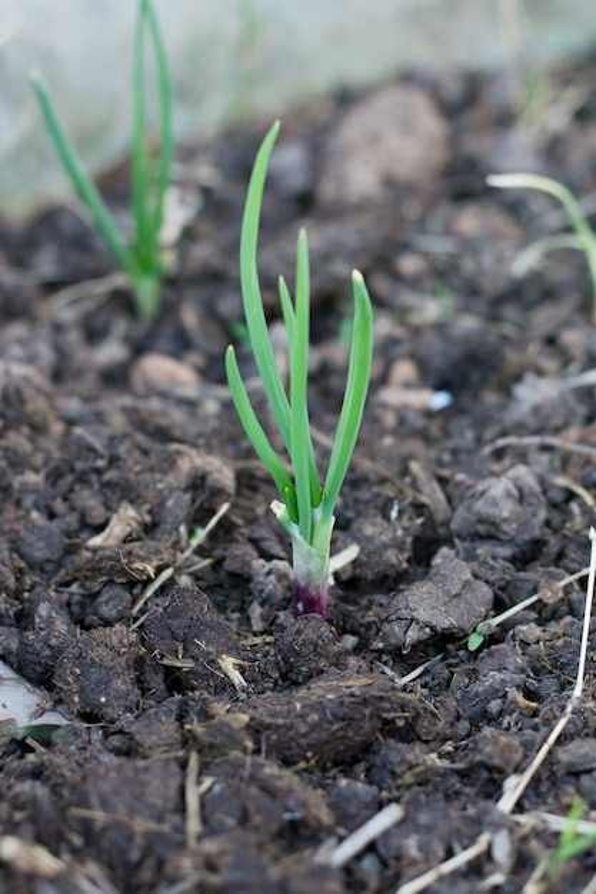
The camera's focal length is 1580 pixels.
the green leaf blade located at (350, 396) grasp width: 0.5 cm
the green onion sprout located at (290, 402) grasp width: 3.4 cm
spatial distance the green onion sprout located at (290, 402) to the green leaf blade located at (350, 396): 3.4 cm
